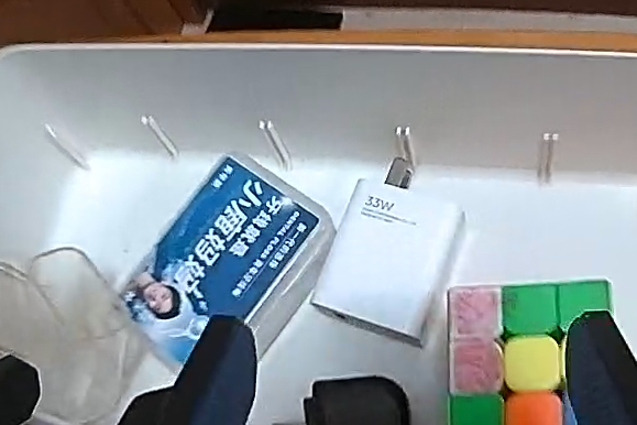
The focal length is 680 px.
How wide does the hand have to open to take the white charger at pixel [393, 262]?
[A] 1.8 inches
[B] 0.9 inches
[A]
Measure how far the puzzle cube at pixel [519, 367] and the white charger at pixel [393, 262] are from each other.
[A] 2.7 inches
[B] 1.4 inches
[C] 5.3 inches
[A]
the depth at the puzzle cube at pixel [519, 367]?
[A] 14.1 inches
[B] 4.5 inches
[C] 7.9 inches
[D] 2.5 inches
[C]
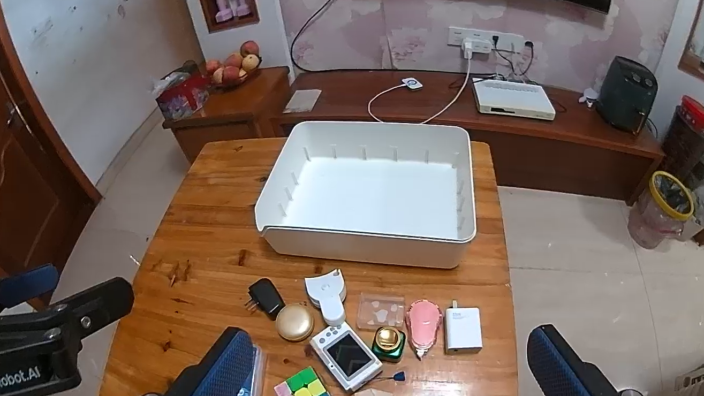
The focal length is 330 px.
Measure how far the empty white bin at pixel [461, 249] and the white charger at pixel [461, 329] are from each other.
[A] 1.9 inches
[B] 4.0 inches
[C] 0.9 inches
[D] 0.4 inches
[B]
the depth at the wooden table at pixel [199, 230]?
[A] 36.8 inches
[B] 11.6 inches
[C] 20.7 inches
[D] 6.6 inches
[C]
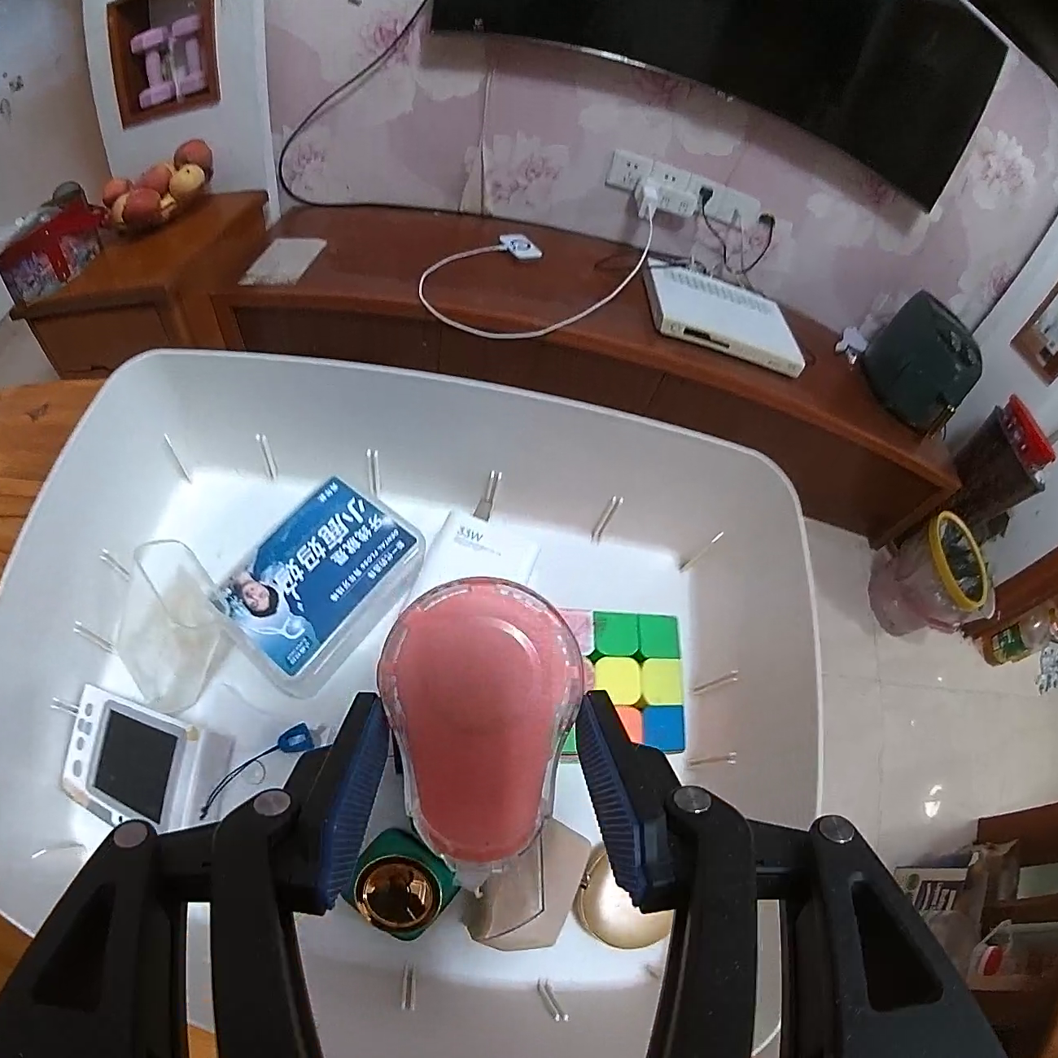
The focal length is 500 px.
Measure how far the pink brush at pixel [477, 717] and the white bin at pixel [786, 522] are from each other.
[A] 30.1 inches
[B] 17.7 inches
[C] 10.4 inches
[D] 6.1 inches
[D]
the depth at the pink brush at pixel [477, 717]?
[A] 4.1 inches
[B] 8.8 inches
[A]
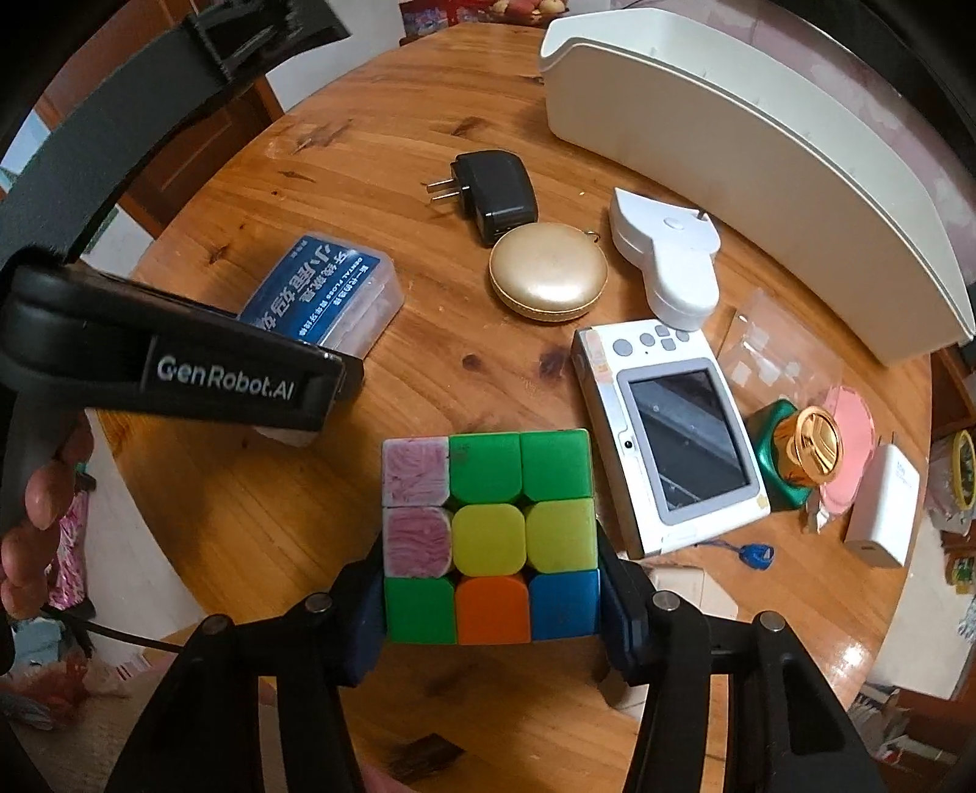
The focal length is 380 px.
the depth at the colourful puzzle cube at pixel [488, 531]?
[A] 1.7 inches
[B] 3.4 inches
[B]
